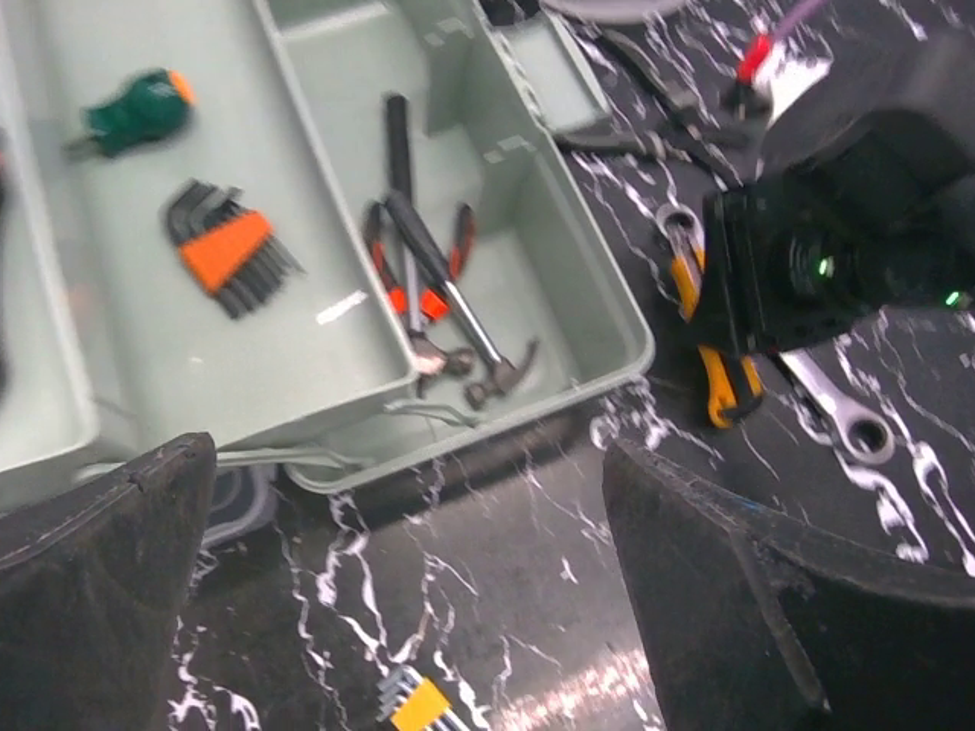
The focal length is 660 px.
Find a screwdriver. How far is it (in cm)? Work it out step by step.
Location: (143, 114)
Edge pixels: (89, 131), (189, 91)
Apparent span = √((189 − 89)² + (131 − 91)²) = 108 px
Actual span ≈ 6.2 cm
Distance = focal length × actual span / apparent span = 660 × 6.2 / 108 = 37.9 cm
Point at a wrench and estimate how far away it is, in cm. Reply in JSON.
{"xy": [861, 430], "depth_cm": 45.8}
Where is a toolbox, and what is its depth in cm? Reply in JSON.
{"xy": [139, 369], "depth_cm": 34.9}
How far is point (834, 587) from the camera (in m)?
0.07
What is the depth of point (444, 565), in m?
0.44
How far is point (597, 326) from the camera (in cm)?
41.6
